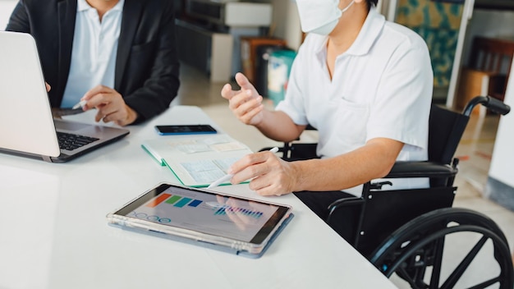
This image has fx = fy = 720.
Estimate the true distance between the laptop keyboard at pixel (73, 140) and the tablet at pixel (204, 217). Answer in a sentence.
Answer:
distance from the laptop keyboard at pixel (73, 140) to the tablet at pixel (204, 217) is roughly 15.5 inches
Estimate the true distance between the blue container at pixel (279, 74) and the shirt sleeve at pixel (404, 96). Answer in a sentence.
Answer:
distance from the blue container at pixel (279, 74) to the shirt sleeve at pixel (404, 96) is roughly 103.2 inches
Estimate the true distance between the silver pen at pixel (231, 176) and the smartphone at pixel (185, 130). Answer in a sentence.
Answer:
distance from the silver pen at pixel (231, 176) to the smartphone at pixel (185, 130) is roughly 13.0 inches
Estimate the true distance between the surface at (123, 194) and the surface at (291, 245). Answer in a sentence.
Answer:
distance from the surface at (123, 194) to the surface at (291, 245) is roughly 11.6 inches
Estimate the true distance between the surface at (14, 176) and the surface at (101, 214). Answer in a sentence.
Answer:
distance from the surface at (14, 176) to the surface at (101, 214) is roughly 7.9 inches
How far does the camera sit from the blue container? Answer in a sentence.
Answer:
The distance between the lens and the blue container is 157.6 inches.
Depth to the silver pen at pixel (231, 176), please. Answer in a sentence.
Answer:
The depth at the silver pen at pixel (231, 176) is 45.9 inches.
